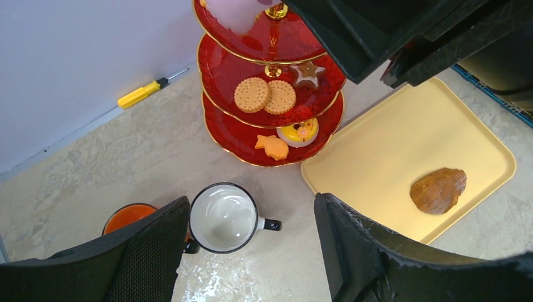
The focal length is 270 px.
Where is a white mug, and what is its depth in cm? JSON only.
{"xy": [226, 221], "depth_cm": 40.6}
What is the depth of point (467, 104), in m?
0.479
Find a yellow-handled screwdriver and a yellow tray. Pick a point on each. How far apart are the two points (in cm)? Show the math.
Yellow-handled screwdriver: pixel (139, 94), depth ≈ 49.5 cm
Yellow tray: pixel (418, 134), depth ≈ 46.2 cm
Offset across the image ≈ 50.2 cm
Depth offset = 49.5 - 46.2 = 3.3 cm
Distance = sqrt(offset across the image^2 + depth offset^2) = sqrt(50.2^2 + 3.3^2) = 50.3 cm
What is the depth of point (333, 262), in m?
0.112
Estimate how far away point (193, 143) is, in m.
0.468
